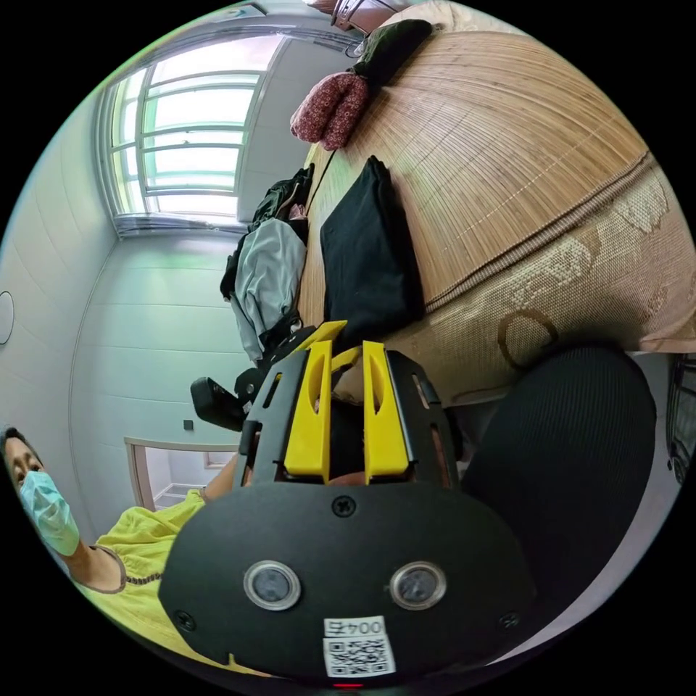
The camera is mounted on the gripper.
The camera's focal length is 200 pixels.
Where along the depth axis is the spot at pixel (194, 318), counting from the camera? The depth is 188.7 centimetres.
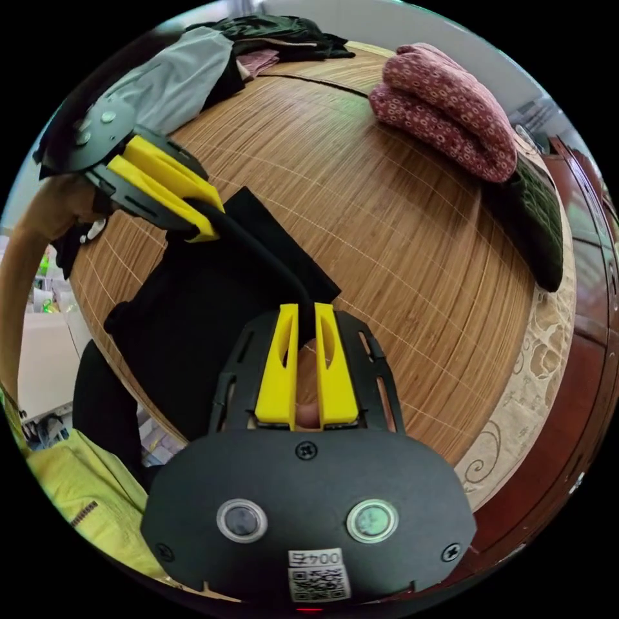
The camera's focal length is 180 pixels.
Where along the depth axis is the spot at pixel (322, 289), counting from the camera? The depth is 19.7 centimetres.
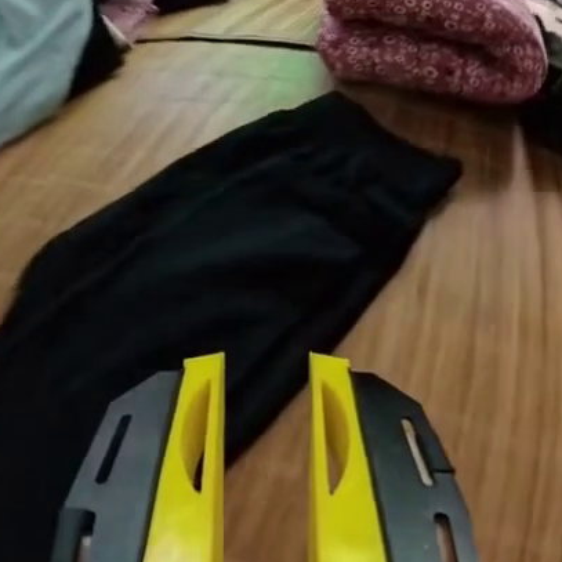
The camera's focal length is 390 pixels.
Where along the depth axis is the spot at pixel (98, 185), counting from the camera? The depth is 37.2 centimetres.
